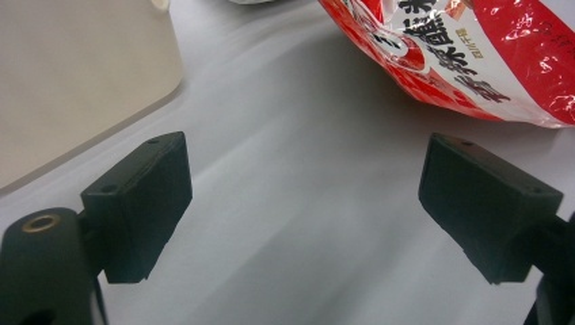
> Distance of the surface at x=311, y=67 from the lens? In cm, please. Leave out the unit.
19.8
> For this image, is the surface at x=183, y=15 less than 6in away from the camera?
no
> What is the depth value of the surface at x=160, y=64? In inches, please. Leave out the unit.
6.2
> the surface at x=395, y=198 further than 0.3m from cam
no
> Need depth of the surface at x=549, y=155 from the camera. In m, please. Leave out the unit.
0.155
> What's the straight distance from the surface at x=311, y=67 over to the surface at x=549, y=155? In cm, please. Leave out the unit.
14.4
